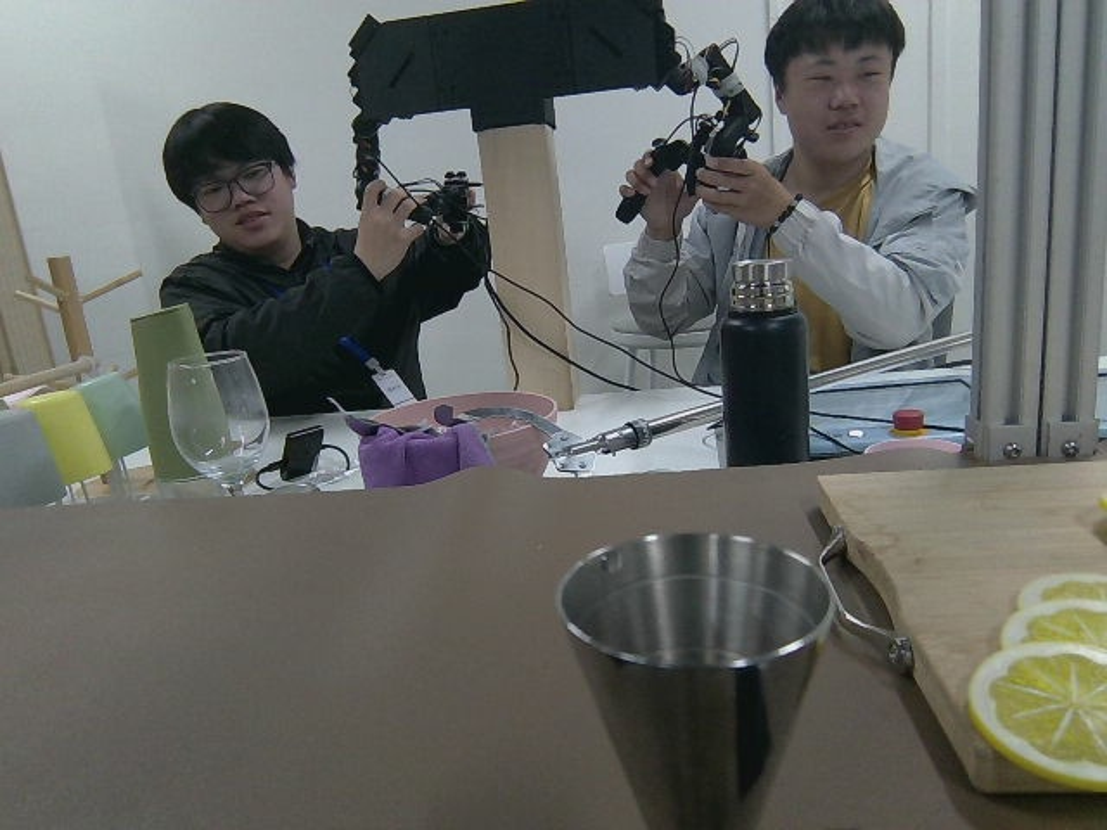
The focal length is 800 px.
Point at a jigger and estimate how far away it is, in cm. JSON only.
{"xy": [697, 630], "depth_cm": 15.5}
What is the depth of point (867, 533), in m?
0.38
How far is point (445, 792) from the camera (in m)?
0.27
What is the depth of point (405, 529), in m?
0.49
